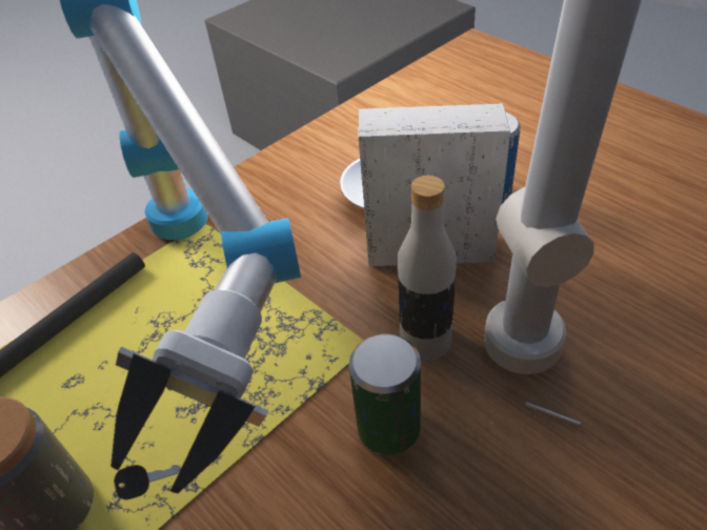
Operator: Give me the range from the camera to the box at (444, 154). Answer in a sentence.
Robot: In camera coordinates, the box at (444, 154) has a depth of 0.704 meters.
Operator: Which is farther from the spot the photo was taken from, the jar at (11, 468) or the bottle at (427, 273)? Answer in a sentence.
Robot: Depth comparison of the jar at (11, 468) and the bottle at (427, 273): the farther is the bottle.
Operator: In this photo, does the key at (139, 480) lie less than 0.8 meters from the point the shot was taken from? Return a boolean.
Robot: True
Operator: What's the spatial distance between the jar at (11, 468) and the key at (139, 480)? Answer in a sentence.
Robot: A string stretched from the jar at (11, 468) to the key at (139, 480) would measure 0.128 meters.
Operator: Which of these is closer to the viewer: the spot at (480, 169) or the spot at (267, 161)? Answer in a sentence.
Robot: Of the spot at (480, 169) and the spot at (267, 161), the shallower in depth is the spot at (480, 169).
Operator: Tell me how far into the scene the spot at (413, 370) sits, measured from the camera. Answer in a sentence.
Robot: From where the picture was taken, the spot at (413, 370) is about 0.573 meters away.
